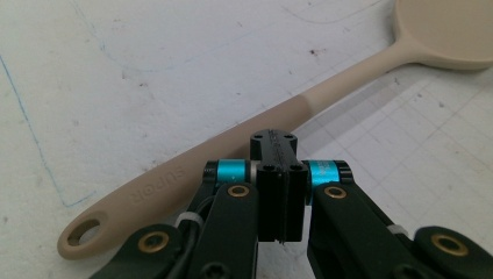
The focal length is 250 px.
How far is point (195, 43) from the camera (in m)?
0.171
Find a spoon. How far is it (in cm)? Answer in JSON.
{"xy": [442, 27], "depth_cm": 18.1}
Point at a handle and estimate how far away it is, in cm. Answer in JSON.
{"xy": [155, 194], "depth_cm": 9.1}
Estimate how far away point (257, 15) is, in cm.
19.2
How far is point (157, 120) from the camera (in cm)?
13.8
